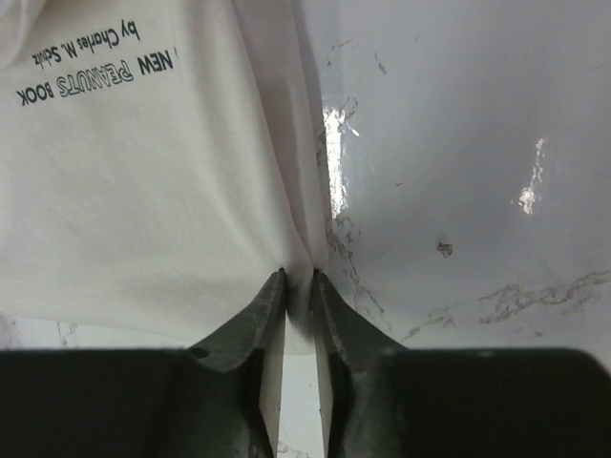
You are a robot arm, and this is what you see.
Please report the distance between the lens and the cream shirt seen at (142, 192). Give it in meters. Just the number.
0.159
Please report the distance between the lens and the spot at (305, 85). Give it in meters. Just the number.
0.125
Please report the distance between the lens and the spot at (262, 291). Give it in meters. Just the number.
0.122
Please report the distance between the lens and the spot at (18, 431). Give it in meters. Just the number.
0.030
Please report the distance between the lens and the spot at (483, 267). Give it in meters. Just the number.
0.123
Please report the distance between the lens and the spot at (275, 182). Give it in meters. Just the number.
0.135
